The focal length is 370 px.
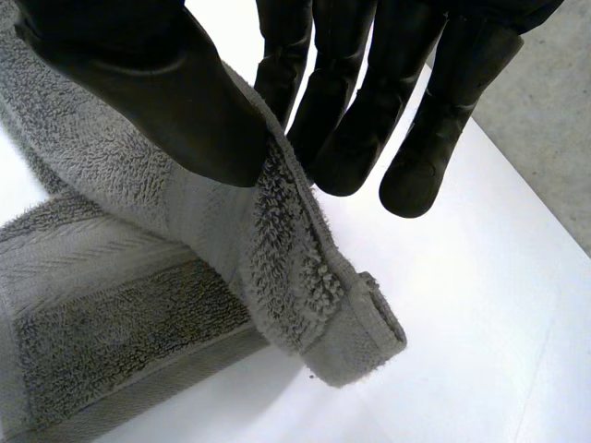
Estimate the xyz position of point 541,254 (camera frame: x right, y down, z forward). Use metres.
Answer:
(0.351, 0.050, 0.507)

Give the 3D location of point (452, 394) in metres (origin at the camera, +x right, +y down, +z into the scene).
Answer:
(0.130, 0.143, 0.293)

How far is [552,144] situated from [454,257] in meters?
0.34

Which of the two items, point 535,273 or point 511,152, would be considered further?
point 511,152

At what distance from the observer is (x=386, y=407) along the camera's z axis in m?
0.25

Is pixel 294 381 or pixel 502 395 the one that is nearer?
pixel 294 381

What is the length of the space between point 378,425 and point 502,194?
434 millimetres

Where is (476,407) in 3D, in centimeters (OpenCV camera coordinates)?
(15.4, 15.8, 30.1)

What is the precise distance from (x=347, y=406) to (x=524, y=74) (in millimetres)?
584

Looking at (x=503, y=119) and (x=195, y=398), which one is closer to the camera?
(x=195, y=398)

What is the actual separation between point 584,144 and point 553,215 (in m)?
0.12

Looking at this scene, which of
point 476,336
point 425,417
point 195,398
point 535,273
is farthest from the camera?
point 535,273

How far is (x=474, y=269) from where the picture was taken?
0.40 m

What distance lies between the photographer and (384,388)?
0.26 meters

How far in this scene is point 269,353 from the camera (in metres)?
0.22

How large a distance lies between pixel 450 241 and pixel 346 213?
0.14 m

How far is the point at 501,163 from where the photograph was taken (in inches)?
23.69

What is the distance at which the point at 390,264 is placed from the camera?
0.34m

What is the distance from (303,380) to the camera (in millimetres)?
225

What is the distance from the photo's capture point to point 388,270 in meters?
0.33

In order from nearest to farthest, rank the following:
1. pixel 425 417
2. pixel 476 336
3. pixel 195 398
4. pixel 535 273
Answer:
pixel 195 398, pixel 425 417, pixel 476 336, pixel 535 273

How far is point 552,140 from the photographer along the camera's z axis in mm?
575

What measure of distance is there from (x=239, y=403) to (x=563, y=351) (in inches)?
16.03
